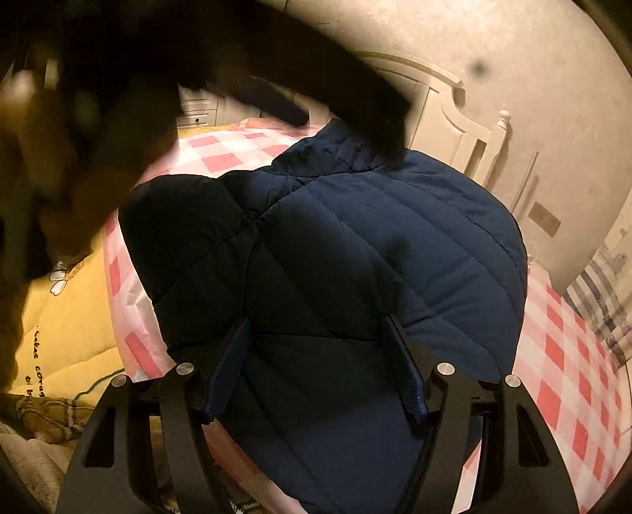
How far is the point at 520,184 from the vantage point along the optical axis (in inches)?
31.96

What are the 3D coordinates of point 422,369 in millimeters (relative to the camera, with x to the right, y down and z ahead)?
(38, 39, 76)

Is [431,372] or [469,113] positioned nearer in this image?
[431,372]

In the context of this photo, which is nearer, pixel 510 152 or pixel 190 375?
pixel 190 375

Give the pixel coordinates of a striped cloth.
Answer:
(600, 301)

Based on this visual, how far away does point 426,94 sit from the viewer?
0.952 m

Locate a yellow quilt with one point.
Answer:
(63, 316)

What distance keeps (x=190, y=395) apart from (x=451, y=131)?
1.314m

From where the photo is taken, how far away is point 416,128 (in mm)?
1084

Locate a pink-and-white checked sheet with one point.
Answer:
(565,356)

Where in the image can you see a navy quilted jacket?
(379, 253)

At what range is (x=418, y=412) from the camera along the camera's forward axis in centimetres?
6.2

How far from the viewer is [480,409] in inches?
2.23

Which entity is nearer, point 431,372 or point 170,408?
point 170,408

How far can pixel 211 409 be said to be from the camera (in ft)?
0.200

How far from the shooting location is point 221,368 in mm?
78

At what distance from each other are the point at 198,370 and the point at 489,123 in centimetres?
133.4

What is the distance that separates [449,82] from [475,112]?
0.645ft

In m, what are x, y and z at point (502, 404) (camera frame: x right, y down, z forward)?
(0.060, 0.047, 0.052)

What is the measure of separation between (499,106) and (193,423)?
1368 millimetres

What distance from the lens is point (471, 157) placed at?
3.061 ft
